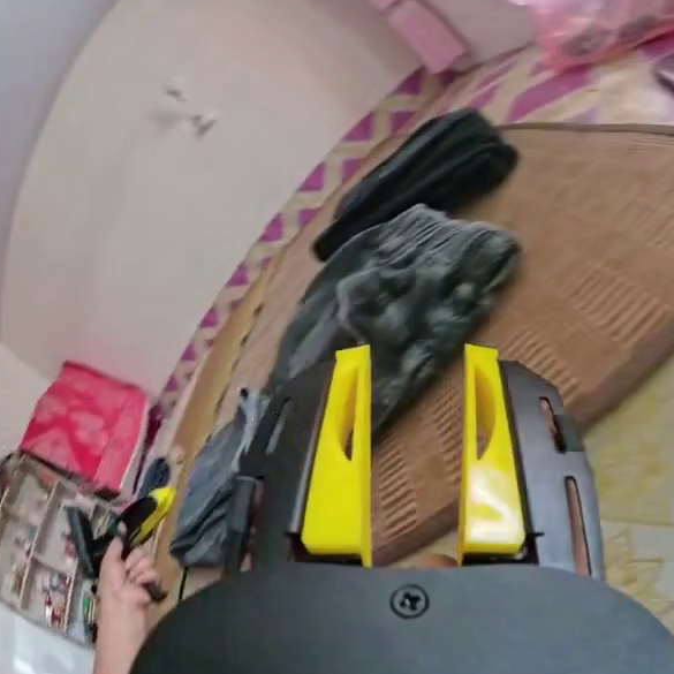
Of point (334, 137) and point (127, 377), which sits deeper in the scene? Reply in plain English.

Of point (334, 137) and point (127, 377), the more remote from the camera is point (127, 377).

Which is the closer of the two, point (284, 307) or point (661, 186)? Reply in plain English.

Between point (661, 186) and point (284, 307), the nearer to the camera turns out to be point (661, 186).

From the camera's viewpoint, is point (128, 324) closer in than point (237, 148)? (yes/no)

No

